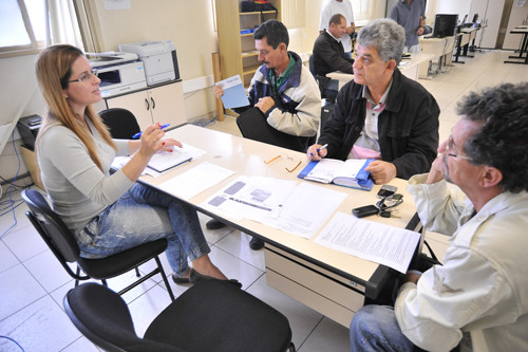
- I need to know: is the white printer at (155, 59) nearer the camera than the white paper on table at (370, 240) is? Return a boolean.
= false
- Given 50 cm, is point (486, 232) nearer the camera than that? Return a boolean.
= false
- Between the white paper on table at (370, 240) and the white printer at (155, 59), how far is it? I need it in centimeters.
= 253.7
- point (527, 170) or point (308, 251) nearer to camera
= point (527, 170)
